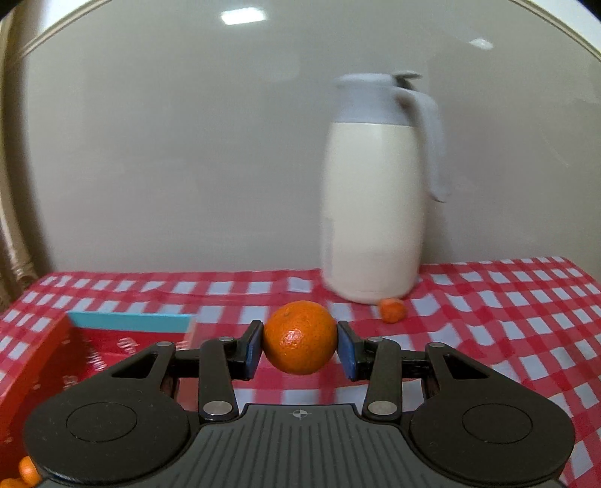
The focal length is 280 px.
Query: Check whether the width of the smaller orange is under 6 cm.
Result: Yes
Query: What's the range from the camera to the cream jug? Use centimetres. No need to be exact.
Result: 28
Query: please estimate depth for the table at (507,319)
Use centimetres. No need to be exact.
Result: 28
